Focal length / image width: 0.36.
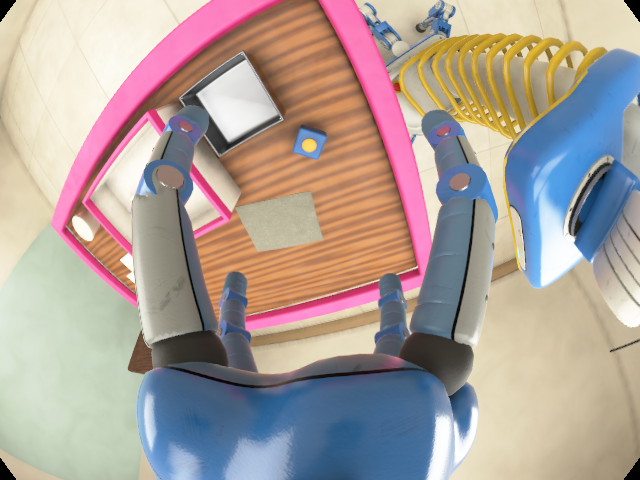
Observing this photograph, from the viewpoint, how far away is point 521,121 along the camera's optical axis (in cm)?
29.6

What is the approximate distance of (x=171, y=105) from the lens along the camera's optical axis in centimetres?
27.7

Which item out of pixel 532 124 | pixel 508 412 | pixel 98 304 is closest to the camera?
pixel 532 124

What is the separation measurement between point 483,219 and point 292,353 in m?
2.390

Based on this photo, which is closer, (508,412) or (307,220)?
(307,220)

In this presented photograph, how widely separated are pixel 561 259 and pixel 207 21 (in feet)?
2.069

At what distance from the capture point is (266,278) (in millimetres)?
600

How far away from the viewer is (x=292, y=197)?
437 millimetres

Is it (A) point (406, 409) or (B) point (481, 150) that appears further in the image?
(B) point (481, 150)

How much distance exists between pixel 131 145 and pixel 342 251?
50.8 centimetres

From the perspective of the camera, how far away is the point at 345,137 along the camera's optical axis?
1.185 ft

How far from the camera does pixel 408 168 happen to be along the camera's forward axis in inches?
14.33

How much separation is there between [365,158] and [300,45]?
22.0cm

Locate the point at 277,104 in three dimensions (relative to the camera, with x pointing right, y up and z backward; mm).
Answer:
(-60, 190, -286)

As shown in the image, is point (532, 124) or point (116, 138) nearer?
point (532, 124)

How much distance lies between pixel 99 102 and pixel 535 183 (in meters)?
1.767

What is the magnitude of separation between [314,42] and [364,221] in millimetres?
351

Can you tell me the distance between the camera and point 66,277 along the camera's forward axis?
3.867ft

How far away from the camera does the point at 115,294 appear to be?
166.6 cm

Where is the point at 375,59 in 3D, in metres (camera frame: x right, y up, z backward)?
(0.077, 0.249, -0.249)

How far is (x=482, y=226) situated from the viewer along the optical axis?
0.162 feet

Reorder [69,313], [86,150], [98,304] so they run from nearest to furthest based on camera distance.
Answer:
[86,150]
[69,313]
[98,304]

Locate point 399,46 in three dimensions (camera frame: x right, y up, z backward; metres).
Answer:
(0.265, 0.646, -0.558)
